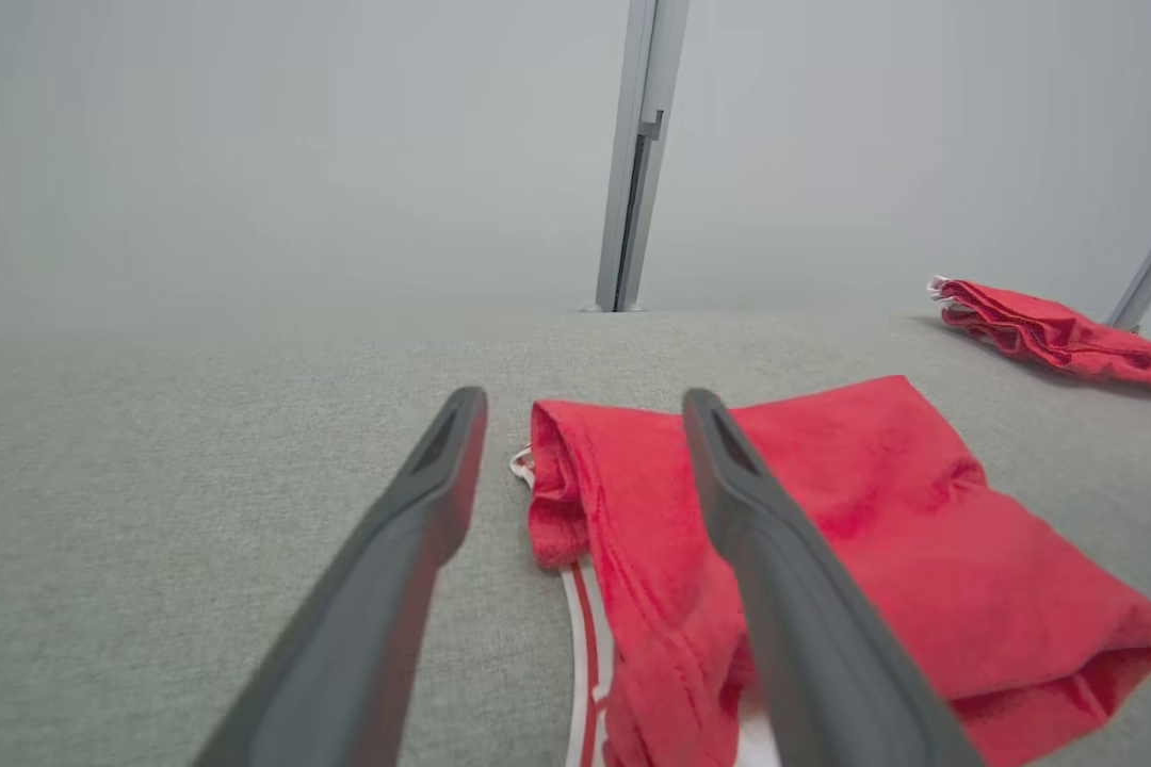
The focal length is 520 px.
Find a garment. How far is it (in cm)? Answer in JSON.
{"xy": [879, 534], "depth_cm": 19.6}
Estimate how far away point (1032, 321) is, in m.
0.427
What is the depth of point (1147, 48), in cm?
75.1
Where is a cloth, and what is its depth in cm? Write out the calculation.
Pixel: (1059, 336)
Edge pixels: (1052, 371), (1074, 310)
Size in the image = √((1074 − 1052)² + (371 − 310)²) = 65 px
Real size ≈ 5.2 cm
Depth = focal length × real size / size in the image = 520 × 5.2 / 65 = 41.6 cm
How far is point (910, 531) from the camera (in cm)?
19.6
